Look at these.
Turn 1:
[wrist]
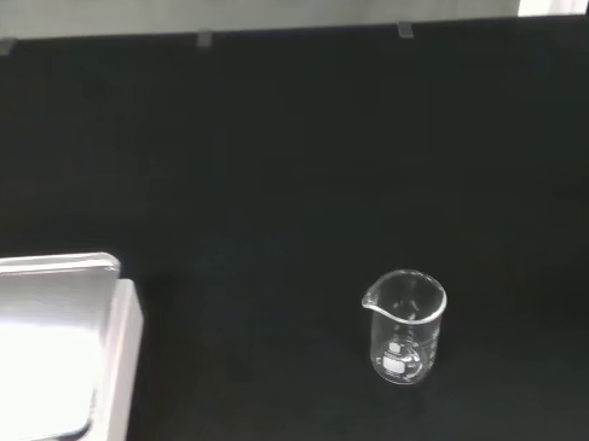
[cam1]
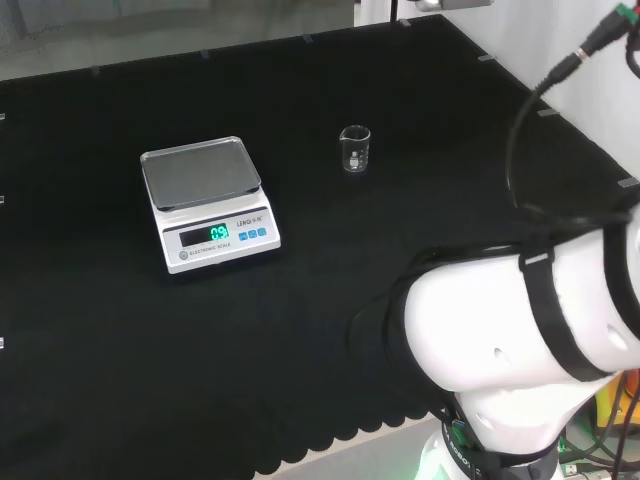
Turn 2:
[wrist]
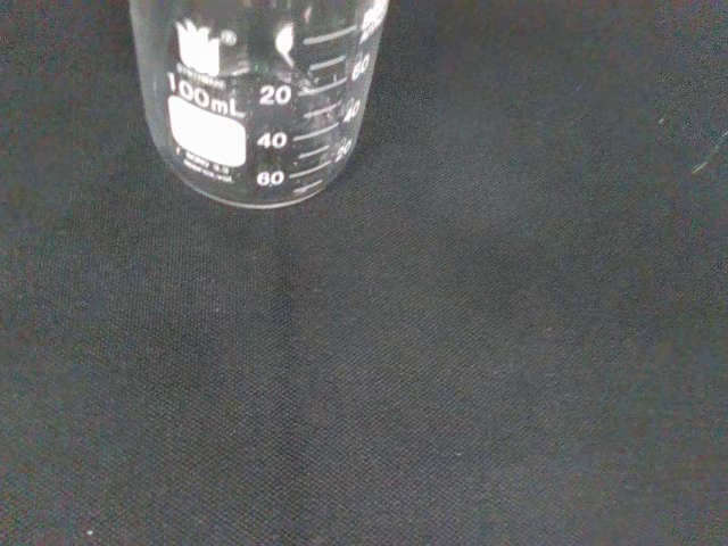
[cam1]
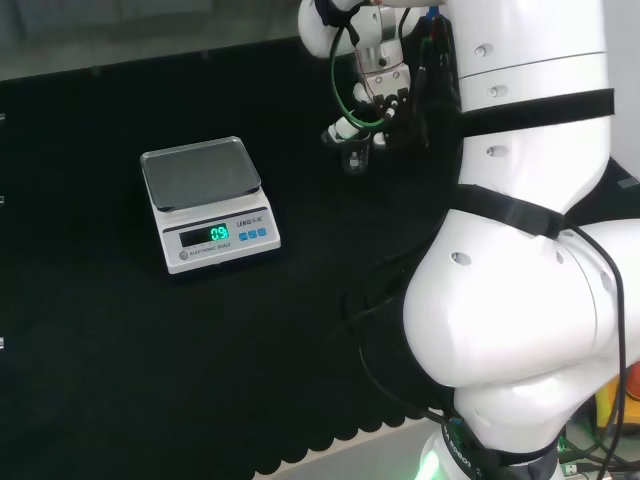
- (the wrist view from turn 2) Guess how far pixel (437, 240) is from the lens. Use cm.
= 17.0
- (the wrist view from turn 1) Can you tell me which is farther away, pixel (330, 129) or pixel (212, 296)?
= pixel (330, 129)
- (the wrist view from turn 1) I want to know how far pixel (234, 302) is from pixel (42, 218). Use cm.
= 22.3
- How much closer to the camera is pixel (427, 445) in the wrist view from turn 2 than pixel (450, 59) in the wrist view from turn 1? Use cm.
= 78.9
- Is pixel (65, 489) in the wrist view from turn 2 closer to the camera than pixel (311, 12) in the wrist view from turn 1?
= Yes.
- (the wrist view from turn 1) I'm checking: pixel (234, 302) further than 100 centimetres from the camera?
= No.
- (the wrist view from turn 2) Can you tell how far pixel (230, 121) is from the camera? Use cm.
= 13.7
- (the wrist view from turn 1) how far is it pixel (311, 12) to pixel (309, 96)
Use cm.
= 27.3
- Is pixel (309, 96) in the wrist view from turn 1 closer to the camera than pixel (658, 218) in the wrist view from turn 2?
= No.
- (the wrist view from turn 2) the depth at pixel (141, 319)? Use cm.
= 14.5
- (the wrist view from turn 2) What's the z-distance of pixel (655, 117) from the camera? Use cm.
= 20.8
